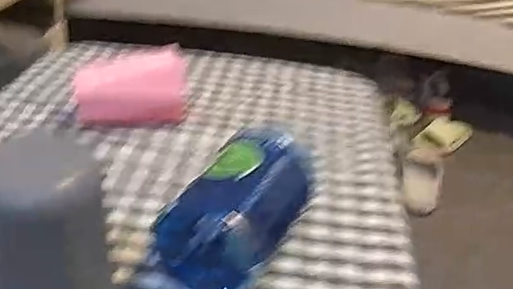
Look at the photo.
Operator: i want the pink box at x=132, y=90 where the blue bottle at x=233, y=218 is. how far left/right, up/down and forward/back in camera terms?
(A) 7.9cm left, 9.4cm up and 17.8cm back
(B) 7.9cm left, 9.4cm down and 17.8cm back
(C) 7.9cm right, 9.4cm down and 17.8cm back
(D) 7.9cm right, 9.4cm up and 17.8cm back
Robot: C
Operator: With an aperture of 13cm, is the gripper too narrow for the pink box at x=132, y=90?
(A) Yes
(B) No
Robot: B
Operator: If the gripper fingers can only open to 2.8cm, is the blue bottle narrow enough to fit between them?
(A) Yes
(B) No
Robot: B
